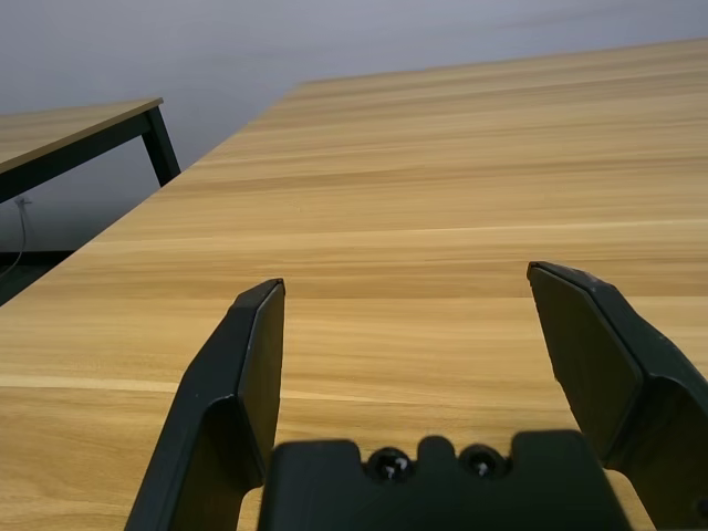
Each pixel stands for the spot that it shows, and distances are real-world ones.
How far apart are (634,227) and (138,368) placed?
0.281 metres

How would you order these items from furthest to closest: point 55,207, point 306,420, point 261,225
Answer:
point 55,207 > point 261,225 > point 306,420

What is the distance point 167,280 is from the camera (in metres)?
0.276

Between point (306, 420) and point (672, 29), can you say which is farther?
point (672, 29)

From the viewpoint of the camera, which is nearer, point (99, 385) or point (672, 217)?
point (99, 385)

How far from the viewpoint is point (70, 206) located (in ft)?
4.906

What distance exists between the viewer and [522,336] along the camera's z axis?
7.56 inches

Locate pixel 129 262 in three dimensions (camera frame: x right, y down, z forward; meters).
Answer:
(-0.156, -0.004, 0.305)

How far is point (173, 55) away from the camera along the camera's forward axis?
1097 millimetres

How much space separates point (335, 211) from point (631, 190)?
0.204m

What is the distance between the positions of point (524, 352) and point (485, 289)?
0.157ft

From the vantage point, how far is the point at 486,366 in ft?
0.593

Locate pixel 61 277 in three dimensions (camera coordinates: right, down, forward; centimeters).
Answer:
(-20.2, 0.6, 30.0)

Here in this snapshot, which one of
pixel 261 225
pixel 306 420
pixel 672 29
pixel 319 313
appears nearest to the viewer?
pixel 306 420

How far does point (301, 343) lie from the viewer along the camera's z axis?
20.8 cm

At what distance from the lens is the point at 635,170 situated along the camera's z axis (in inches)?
12.54

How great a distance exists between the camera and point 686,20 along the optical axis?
789mm

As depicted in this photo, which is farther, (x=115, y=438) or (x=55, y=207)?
(x=55, y=207)

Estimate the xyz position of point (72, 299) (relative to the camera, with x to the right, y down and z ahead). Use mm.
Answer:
(-177, 20, 273)

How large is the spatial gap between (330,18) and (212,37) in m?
0.304

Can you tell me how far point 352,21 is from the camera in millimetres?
936

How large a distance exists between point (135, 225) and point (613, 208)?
35.5cm

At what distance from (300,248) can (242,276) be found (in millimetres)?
42
